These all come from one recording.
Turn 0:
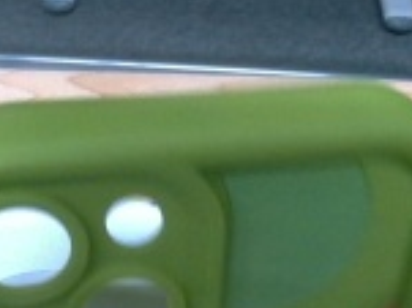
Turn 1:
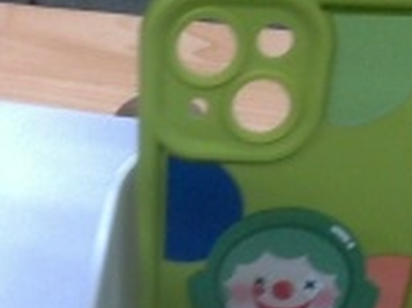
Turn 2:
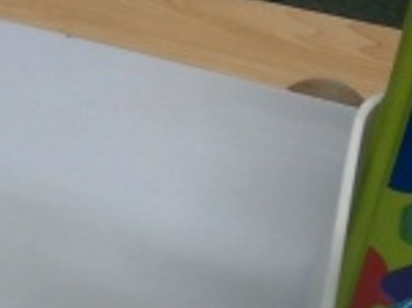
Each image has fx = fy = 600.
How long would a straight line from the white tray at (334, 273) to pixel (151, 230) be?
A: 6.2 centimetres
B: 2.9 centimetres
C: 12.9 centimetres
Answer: C: 12.9 centimetres
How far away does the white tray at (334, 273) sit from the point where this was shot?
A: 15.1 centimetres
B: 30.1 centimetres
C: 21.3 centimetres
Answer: A: 15.1 centimetres
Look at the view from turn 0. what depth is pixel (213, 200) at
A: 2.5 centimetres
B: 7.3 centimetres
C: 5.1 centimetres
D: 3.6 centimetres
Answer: B: 7.3 centimetres
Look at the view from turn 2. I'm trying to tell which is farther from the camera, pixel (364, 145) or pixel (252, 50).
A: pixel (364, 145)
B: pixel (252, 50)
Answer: B: pixel (252, 50)
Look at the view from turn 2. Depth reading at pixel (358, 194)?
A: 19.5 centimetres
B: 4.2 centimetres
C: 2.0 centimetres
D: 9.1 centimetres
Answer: A: 19.5 centimetres
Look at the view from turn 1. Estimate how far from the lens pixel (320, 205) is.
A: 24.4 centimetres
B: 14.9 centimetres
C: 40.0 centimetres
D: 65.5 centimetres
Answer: B: 14.9 centimetres
